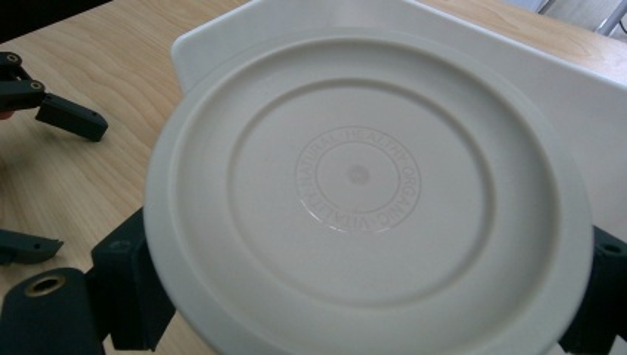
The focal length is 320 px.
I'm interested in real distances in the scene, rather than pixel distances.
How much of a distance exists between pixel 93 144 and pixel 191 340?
0.571ft

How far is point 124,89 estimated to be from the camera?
28.6 centimetres

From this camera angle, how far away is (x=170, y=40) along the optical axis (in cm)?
32.8

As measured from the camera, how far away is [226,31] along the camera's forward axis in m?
0.181

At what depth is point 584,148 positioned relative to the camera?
0.169 metres

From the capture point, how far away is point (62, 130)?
0.843 feet

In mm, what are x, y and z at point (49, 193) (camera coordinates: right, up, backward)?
(-184, -11, -223)

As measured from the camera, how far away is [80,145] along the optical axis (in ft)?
0.813

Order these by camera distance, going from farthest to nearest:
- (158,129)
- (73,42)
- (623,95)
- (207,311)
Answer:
(73,42)
(158,129)
(623,95)
(207,311)

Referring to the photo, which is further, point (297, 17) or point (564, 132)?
point (297, 17)

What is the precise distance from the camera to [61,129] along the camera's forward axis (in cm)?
25.8

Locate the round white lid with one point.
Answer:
[363,197]

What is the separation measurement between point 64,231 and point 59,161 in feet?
0.210

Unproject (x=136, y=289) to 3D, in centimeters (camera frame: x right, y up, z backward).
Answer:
(-3.6, -2.3, -6.6)

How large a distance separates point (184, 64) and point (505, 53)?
6.86 inches

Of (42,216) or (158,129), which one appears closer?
(42,216)

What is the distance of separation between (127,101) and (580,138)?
32.3cm

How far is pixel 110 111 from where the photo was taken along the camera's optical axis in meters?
0.269
